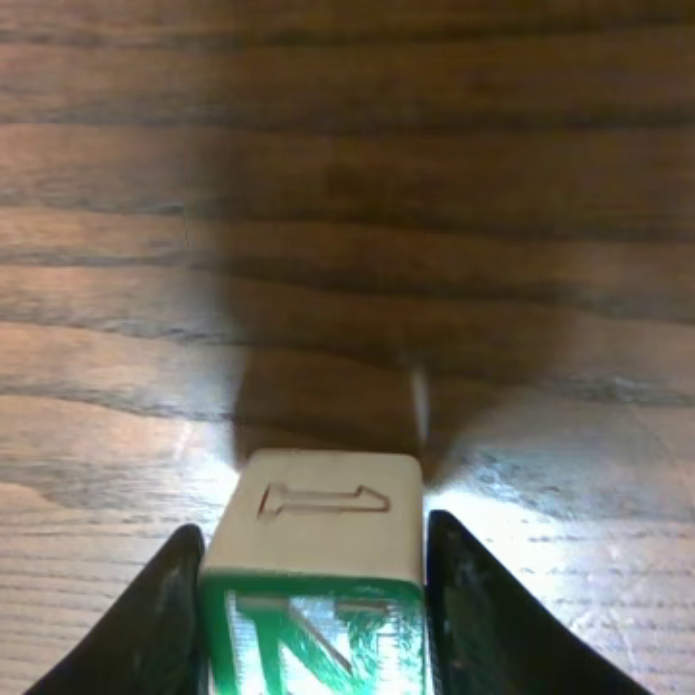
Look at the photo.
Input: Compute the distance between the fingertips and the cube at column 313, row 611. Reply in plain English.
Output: That's about 0.6 in.
